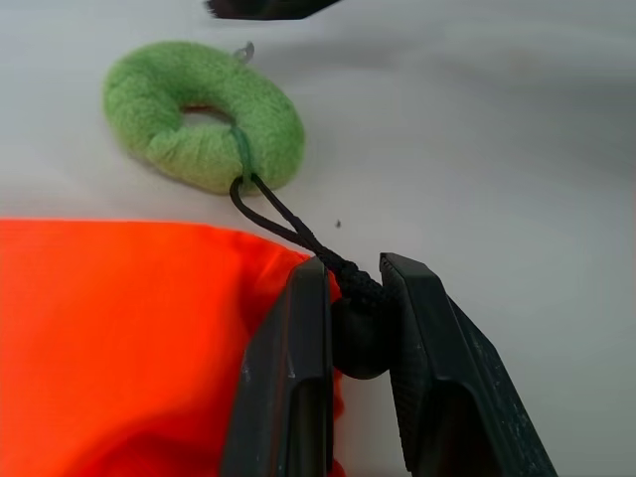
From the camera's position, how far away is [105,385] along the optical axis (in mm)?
77

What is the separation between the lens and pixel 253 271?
0.343 feet

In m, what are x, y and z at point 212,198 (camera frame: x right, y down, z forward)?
(-0.037, -0.015, 0.139)

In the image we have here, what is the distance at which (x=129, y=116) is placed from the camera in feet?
0.454

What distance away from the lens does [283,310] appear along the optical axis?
0.245 feet

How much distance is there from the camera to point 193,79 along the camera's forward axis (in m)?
0.148

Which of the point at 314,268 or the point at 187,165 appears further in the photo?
the point at 187,165

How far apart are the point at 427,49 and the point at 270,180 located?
0.390 ft

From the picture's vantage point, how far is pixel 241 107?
146mm

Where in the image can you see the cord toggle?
[356, 338]

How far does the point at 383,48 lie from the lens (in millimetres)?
193

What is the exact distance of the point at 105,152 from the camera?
14.6 cm

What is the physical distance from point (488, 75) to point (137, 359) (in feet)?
0.640

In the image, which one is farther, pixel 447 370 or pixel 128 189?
pixel 128 189

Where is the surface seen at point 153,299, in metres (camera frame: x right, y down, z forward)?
(-0.038, 0.014, 0.090)

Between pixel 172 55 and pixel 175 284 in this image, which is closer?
pixel 175 284

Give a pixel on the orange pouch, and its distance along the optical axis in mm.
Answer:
[119,338], 83 mm

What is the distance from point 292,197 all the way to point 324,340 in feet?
0.271
